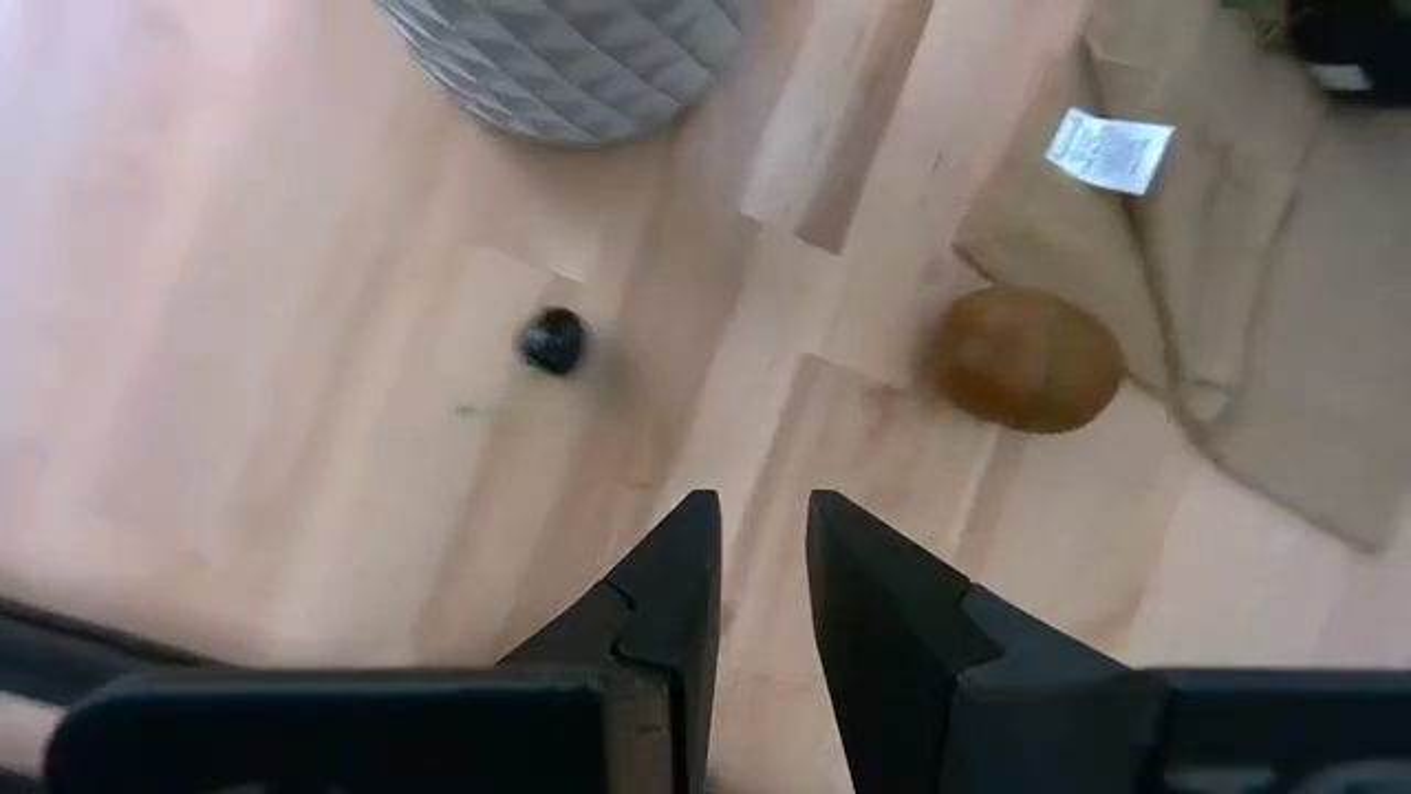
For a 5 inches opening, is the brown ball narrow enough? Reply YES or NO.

YES

